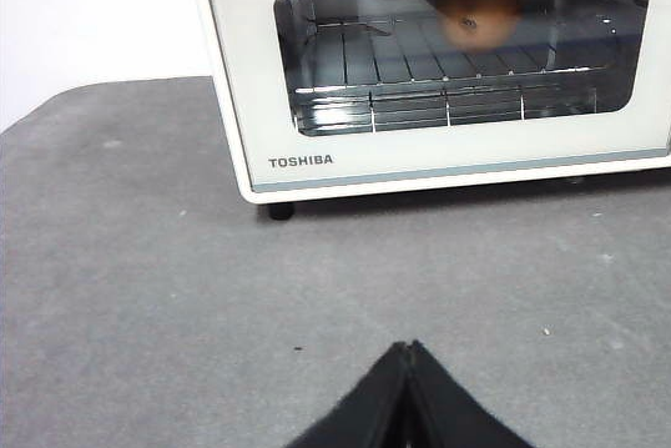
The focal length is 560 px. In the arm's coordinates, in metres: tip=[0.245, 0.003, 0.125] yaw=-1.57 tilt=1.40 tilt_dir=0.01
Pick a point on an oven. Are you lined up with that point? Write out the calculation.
Oven: pixel (509, 97)
Where the gripper would land if lowered straight down: below the image
Gap right in the image ≈ 0.064 m
Gap up in the image ≈ 0.277 m
Image right, in the arm's axes = (cos(yaw), sin(yaw)) = (cos(-1.57), sin(-1.57)) = (0.001, -1.000)
Image up, in the arm's axes = (-sin(yaw), cos(yaw)) = (1.000, 0.001)
Move = gap right · image right + gap up · image up = 0.064 · (0.001, -1.000) + 0.277 · (1.000, 0.001) = (0.277, -0.064) m
Goal = tip + move = (0.245, 0.003) + (0.277, -0.064) = (0.522, -0.061) m
Length of the move = √(0.277² + (-0.064)²) = 0.284 m
Lined up (within 0.02 m)? 0.284 ≥ 0.02, so no
